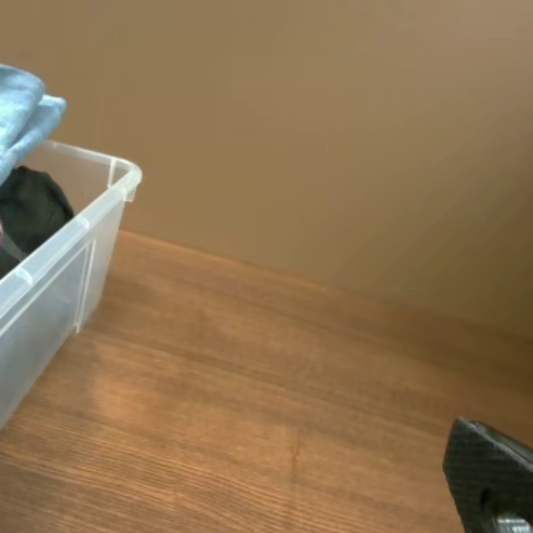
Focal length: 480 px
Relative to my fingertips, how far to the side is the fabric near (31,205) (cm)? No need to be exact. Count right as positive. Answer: -16
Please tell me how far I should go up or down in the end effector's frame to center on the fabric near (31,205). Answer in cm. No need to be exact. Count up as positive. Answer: -5
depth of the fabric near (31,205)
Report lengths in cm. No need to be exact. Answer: 39
